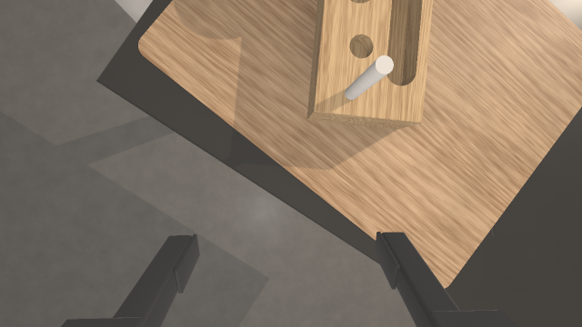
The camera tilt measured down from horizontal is 86°.
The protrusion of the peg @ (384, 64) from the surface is 0.061 meters.
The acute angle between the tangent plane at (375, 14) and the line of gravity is 90°.
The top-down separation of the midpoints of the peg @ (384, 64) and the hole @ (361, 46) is 0.039 meters.
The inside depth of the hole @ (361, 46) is 0.015 meters.
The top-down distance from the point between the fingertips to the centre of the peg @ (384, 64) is 0.109 meters.
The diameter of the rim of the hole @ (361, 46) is 0.020 meters.
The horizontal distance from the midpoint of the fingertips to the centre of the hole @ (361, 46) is 0.146 meters.
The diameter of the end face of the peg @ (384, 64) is 0.011 meters.
